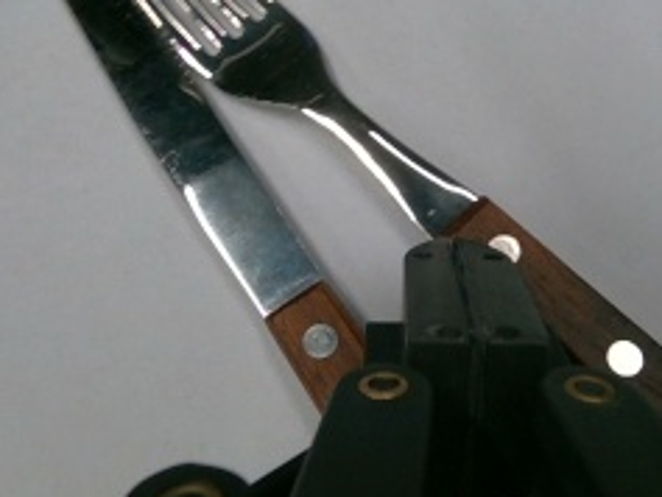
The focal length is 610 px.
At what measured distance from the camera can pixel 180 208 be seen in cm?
12.5

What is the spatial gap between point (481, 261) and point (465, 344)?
3.0 cm

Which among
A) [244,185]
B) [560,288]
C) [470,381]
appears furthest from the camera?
[244,185]

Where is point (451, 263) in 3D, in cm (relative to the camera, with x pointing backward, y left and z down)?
(-8.9, -1.8, 0.2)

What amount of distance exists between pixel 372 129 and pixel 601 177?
1.85 inches

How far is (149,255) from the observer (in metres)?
0.122

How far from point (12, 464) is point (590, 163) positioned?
0.397ft

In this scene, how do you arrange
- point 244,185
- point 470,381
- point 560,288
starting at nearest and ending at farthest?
point 470,381
point 560,288
point 244,185

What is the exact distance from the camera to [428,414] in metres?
0.060

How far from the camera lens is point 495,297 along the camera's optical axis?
7.8 cm

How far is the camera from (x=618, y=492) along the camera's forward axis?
49 millimetres

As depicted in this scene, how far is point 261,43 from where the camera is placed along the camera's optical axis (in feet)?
0.438

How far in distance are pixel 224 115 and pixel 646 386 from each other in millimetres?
96

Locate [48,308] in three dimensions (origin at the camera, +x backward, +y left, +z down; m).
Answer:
(-0.121, 0.053, 0.011)

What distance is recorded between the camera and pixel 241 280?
118 millimetres

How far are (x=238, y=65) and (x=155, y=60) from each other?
1.8 centimetres

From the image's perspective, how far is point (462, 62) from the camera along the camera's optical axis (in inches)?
5.05

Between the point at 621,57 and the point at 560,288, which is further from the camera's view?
the point at 621,57

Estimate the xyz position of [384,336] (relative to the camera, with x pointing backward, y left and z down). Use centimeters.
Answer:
(-7.9, -0.7, 1.2)

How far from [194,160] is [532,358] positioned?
0.267 ft

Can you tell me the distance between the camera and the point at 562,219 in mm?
114

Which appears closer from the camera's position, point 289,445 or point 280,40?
point 289,445

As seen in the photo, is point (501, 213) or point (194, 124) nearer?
point (501, 213)
